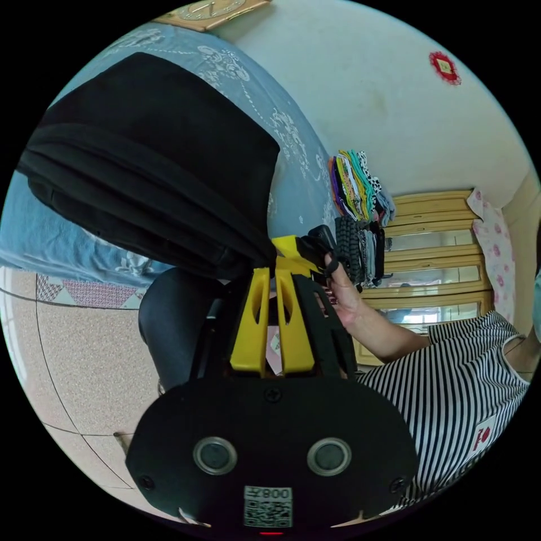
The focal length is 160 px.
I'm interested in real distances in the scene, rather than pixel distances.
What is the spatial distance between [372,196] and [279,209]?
874 millimetres

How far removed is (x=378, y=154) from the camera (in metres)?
0.997

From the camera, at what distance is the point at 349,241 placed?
0.873 metres

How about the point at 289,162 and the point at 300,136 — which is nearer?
the point at 289,162

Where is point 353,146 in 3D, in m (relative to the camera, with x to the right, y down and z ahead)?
(0.713, -1.133, 0.991)

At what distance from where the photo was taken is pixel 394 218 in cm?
138.0

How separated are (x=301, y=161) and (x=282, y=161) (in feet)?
0.736

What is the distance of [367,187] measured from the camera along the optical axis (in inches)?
33.30

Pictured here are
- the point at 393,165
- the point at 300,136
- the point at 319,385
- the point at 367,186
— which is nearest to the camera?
the point at 319,385

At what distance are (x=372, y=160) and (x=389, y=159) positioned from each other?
0.184m

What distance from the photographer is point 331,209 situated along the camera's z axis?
3.015 ft

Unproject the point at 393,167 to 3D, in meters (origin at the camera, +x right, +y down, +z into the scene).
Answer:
(1.245, -1.113, 1.103)

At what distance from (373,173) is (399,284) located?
50.94 inches

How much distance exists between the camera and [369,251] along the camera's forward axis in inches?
47.64

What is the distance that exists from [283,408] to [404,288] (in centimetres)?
211.5

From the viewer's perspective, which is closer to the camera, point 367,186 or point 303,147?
point 303,147

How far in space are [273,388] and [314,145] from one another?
4.154 ft

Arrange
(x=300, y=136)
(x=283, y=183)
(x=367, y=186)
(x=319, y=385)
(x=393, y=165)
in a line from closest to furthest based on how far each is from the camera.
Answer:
(x=319, y=385) → (x=283, y=183) → (x=300, y=136) → (x=367, y=186) → (x=393, y=165)

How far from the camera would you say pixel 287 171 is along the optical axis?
50.8cm

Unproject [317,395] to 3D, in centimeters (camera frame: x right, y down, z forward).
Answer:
(1.6, 4.3, 4.6)

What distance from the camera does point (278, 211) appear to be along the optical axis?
1.436 feet

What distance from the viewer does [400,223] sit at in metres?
1.477

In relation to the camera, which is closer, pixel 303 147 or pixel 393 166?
pixel 303 147
